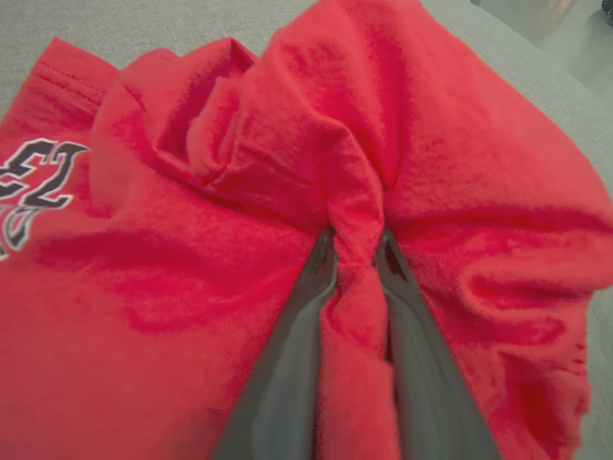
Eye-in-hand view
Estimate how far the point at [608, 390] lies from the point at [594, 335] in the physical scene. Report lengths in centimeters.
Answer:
3.0 cm
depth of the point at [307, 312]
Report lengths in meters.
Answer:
0.075 m
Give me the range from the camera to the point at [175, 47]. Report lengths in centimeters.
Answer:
19.9 cm
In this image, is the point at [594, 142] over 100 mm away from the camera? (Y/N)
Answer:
Y
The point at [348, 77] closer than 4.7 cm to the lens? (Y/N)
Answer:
N
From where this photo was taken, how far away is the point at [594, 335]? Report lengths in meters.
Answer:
0.163 m
